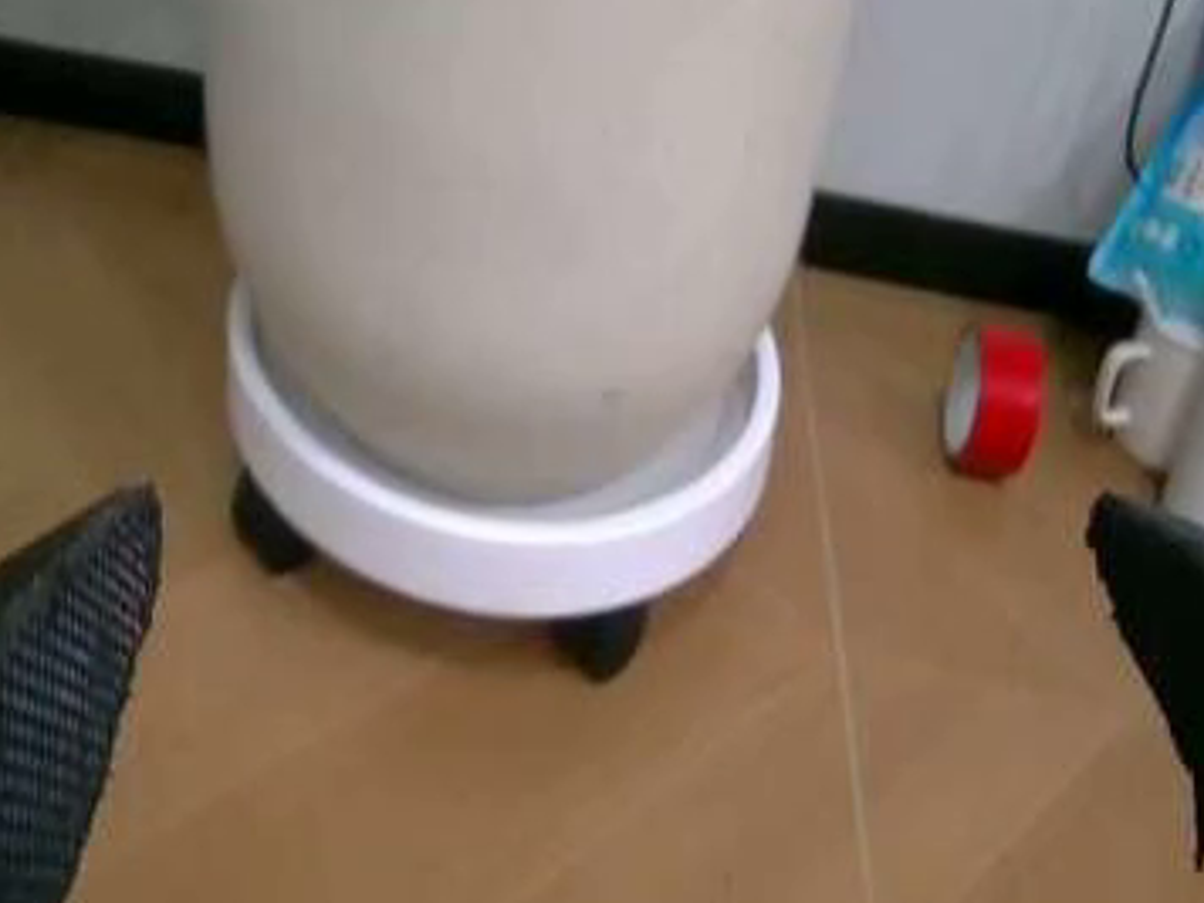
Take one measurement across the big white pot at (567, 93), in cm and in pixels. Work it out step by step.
True size ≈ 34.8 cm
Edges: (207, 93), (833, 93)
Size in pixels = 833 - 207 = 626 px
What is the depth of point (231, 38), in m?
0.591
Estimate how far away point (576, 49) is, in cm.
50.1
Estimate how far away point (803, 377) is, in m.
0.977
